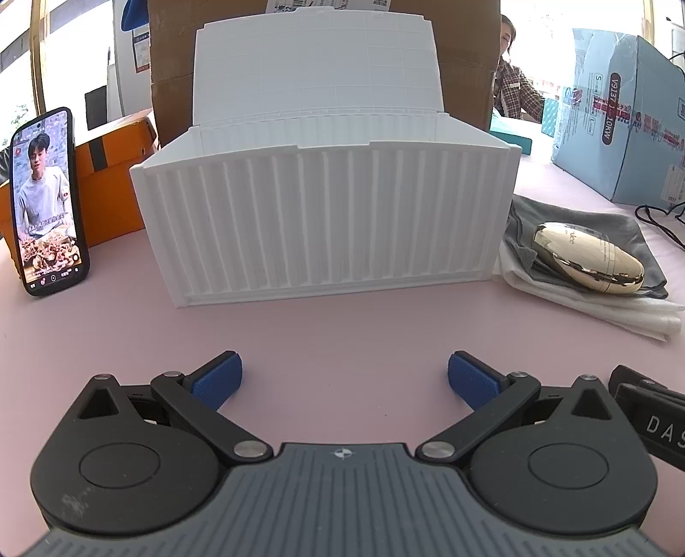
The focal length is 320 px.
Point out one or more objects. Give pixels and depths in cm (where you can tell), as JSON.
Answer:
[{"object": "orange box", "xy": [111, 188], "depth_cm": 24.1}, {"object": "black smartphone", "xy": [48, 201]}, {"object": "white ribbed plastic container-shaped box", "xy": [329, 223], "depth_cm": 16.9}, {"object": "pink tabletop", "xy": [342, 325], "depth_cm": 18.0}]

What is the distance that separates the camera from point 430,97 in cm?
24.0

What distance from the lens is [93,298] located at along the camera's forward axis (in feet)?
0.645

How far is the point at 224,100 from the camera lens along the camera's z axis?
0.214 meters

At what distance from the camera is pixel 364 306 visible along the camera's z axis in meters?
0.192

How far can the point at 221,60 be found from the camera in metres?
0.204

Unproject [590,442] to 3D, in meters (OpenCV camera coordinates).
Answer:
(0.056, 0.037, 0.050)

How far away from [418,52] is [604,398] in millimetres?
285

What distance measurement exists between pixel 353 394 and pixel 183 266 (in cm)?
12.0

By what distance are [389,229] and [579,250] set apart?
0.139 m

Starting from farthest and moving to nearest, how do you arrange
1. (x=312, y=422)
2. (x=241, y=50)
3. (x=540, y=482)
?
1. (x=241, y=50)
2. (x=312, y=422)
3. (x=540, y=482)

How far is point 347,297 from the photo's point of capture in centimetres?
19.8

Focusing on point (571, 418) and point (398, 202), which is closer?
point (571, 418)

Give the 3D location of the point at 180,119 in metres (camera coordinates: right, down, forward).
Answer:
(-0.196, -0.190, 0.312)

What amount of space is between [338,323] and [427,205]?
0.270ft

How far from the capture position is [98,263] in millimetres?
235

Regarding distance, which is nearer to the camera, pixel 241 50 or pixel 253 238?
pixel 253 238

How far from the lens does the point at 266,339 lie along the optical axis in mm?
171
